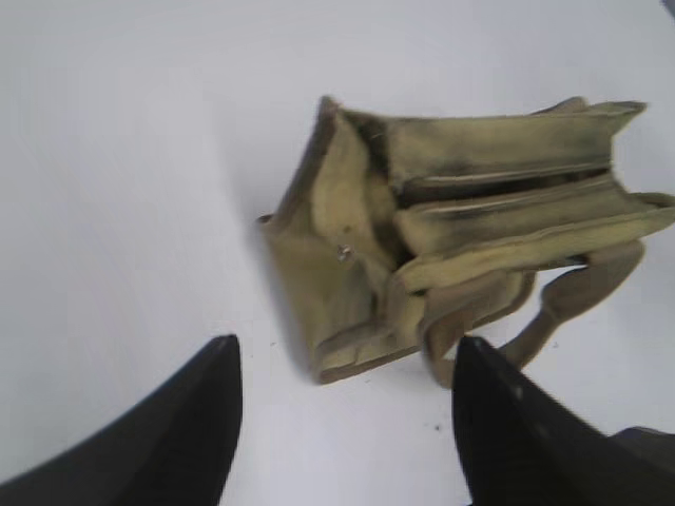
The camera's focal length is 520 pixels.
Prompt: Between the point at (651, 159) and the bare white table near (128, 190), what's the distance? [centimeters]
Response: The segment joining the point at (651, 159) and the bare white table near (128, 190) has a length of 56.3 centimeters.

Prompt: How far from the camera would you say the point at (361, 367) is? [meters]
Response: The distance from the camera to the point at (361, 367) is 0.414 meters.

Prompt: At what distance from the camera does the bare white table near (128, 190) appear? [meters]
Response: Along the camera's viewing axis, the bare white table near (128, 190) is 0.435 meters out.

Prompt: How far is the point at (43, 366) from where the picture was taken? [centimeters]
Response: The range from the camera to the point at (43, 366) is 37.4 centimeters.

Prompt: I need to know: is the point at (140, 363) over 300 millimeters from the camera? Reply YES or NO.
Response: YES

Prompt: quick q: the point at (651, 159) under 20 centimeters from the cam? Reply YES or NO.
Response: NO

